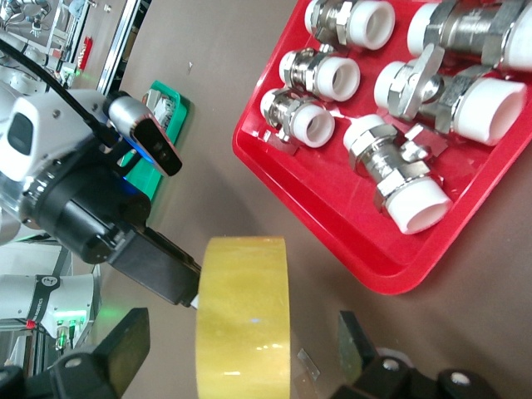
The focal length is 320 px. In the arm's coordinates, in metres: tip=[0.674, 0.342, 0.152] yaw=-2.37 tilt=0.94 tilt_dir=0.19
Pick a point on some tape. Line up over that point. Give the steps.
Tape: at (243, 316)
Where the gripper would land: (250, 317)
Gap right in the picture ≈ -0.004 m
Gap up in the picture ≈ 0.001 m
Picture right, in the arm's axes = (cos(yaw), sin(yaw)) = (cos(-2.37), sin(-2.37)) = (-0.717, -0.697)
Picture up, in the arm's axes = (-sin(yaw), cos(yaw)) = (0.697, -0.717)
Move = gap right × picture right + gap up × picture up = -0.004 × (-0.717, -0.697) + 0.001 × (0.697, -0.717) = (0.004, 0.002) m
New position = tip + move = (0.674, 0.342) + (0.004, 0.002) = (0.678, 0.344) m
Length of the move = √(0.004² + 0.002²) = 0.004 m
Already lined up (within 0.02 m)? 0.004 < 0.02, so yes
